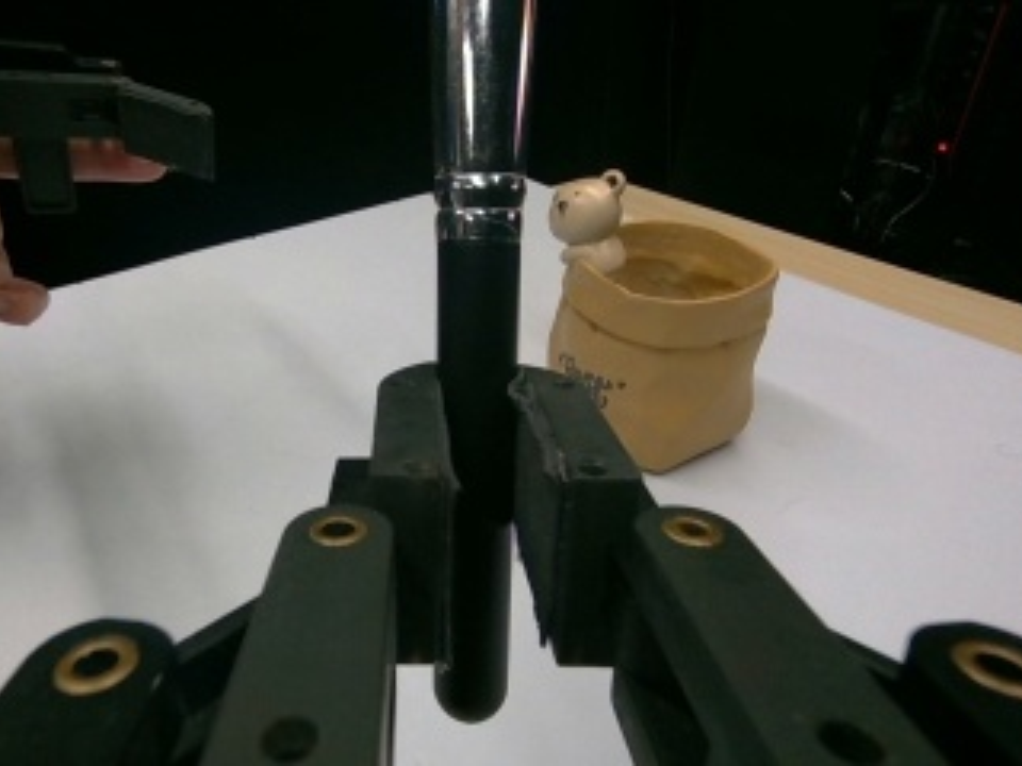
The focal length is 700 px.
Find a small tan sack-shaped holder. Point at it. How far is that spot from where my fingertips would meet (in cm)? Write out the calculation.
Where the fingertips would meet: pixel (472, 422), depth ~ 11.2 cm
Small tan sack-shaped holder: pixel (659, 323), depth ~ 23.8 cm
Forward = object depth - fingertip depth = 23.8 - 11.2 = 12.6 cm
Right of the fingertips ~ 7.4 cm
Down from the fingertips ~ -2.6 cm
Total distance = sqrt(forward**2 + right**2 + down**2) = sqrt(12.6**2 + 7.4**2 + (-2.6)**2) = 14.8 cm
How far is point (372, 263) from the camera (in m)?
0.472
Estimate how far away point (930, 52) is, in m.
1.526
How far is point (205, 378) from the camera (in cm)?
36.0
